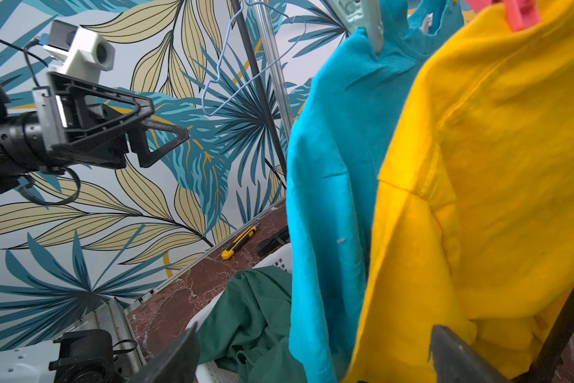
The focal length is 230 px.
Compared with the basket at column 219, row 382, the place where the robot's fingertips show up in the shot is higher.
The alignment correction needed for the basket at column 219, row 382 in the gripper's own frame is 0.140m left and 0.282m down.
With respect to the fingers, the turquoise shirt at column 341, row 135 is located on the right.
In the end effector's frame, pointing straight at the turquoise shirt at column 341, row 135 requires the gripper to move up.
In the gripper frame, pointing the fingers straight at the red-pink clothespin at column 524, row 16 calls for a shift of 0.097m right and 0.113m up.
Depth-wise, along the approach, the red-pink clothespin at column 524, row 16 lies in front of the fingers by 0.072m.
